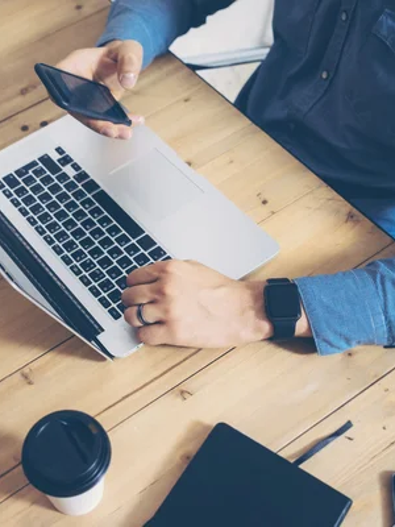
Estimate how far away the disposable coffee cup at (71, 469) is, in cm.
66.7
